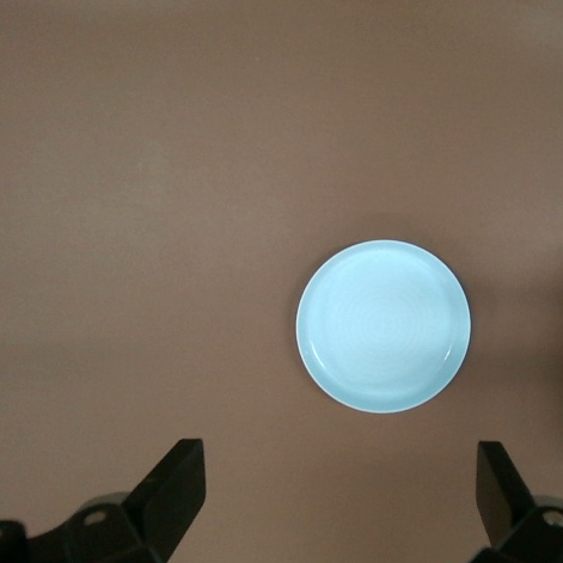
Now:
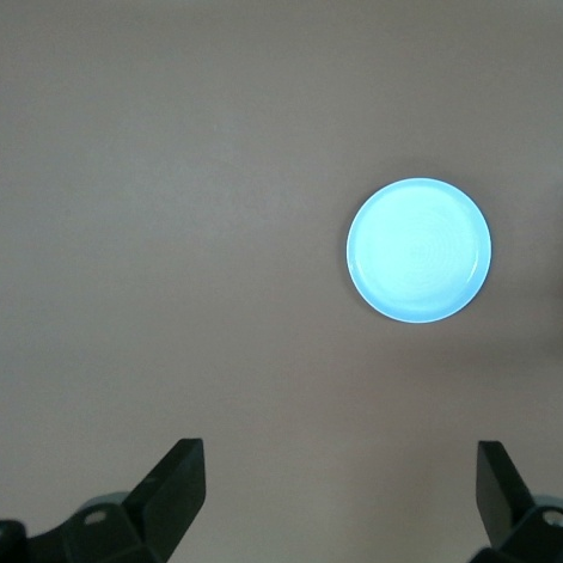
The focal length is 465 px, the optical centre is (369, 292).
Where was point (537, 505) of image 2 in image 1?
on the gripper
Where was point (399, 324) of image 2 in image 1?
[358, 410]
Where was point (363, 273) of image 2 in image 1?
[316, 348]
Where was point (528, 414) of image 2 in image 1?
hidden
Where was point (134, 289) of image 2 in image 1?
[29, 359]
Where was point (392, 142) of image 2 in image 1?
[357, 194]
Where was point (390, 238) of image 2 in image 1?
[350, 308]
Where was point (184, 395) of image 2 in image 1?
[89, 490]
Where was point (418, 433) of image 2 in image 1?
[377, 539]
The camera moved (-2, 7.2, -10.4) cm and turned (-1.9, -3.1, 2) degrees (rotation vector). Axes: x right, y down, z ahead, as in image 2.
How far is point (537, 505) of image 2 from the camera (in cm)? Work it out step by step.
In image 1: it moves with the camera, so can't triangulate
Depth by eye ~ 11.8 cm
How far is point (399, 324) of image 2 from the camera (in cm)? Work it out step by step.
In image 1: (358, 410)
Lens distortion: small
With the camera's turn undone = (358, 410) rotated by (1.9, 3.1, -2) degrees = (387, 394)
Parallax in y = 394 - 324 = 70 px
Pixels from centre = 394 - 292 = 102 px
Depth = (focal length * move down - pixels from centre * move ahead) / parallax = (465 * 7.2 - 102 * (-10.4)) / 70 = (3348 - (-1060.8)) / 70 = 4408.8 / 70 = 63.0 cm
